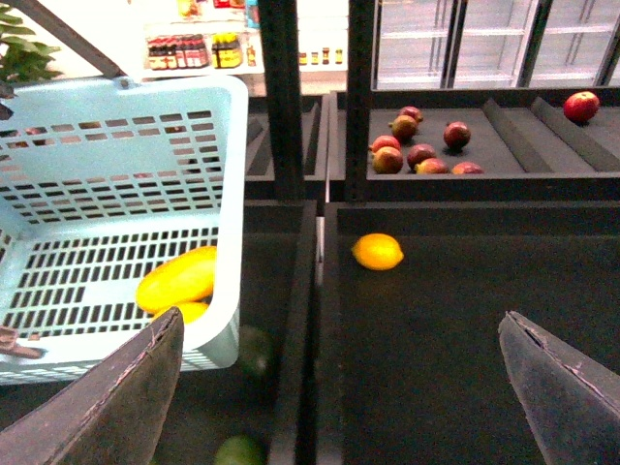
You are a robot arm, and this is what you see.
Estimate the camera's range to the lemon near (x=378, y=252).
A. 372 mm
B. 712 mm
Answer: B
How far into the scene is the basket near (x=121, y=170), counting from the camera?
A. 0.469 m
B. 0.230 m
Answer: A
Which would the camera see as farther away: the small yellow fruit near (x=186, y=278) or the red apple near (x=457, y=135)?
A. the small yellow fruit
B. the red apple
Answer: B
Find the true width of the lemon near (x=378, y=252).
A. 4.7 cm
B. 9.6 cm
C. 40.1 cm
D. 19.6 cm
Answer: B
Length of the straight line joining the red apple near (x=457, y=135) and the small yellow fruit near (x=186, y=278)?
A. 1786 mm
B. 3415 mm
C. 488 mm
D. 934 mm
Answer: D
